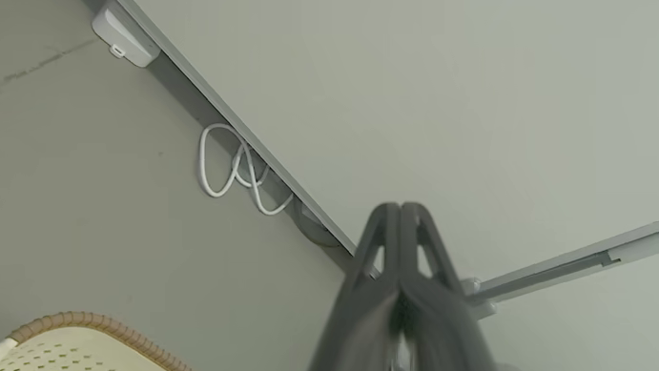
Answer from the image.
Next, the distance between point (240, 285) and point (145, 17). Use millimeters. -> roughly 427 mm
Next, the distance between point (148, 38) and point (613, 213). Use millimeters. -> roughly 820 mm
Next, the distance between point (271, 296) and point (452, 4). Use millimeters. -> roughly 540 mm
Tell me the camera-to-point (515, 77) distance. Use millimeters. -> roughly 645 mm
